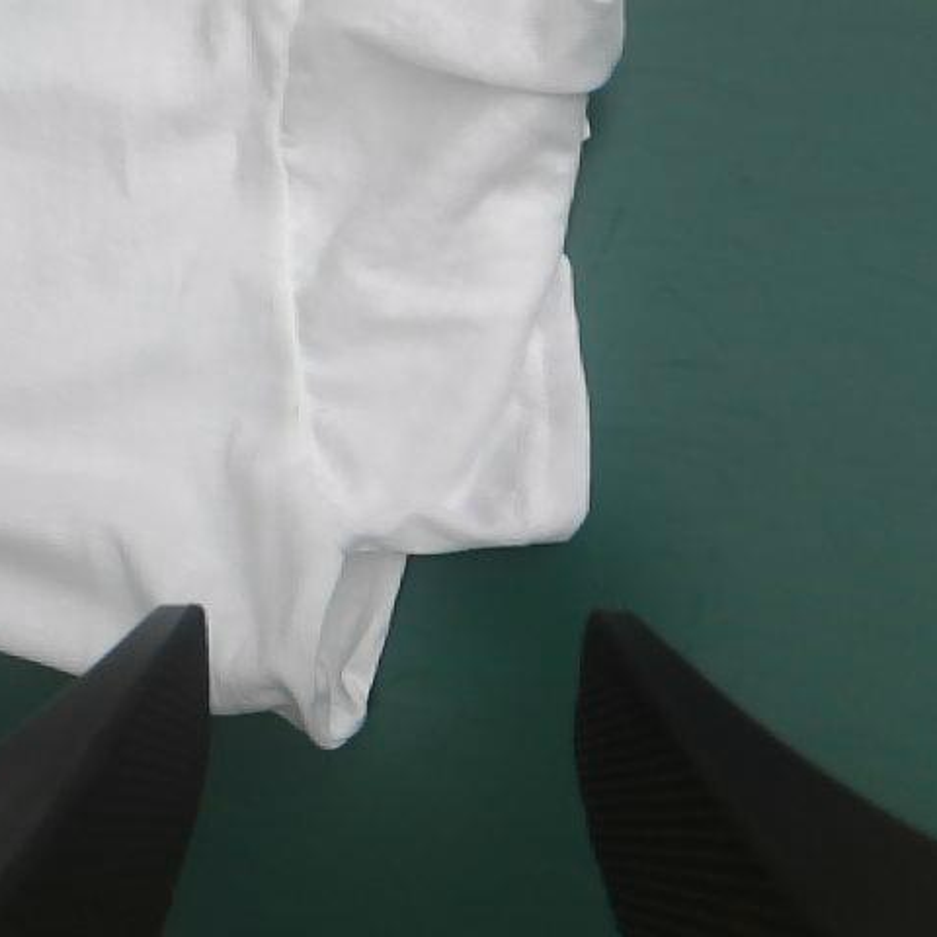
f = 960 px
What vertical correction in the tool frame aligns the tool tip with the T-shirt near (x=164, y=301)? In m, please. Positive means up.
Answer:
0.003
What vertical correction in the tool frame aligns the tool tip with the sleeve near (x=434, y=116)? In m, please. Positive means up.
Answer:
0.057
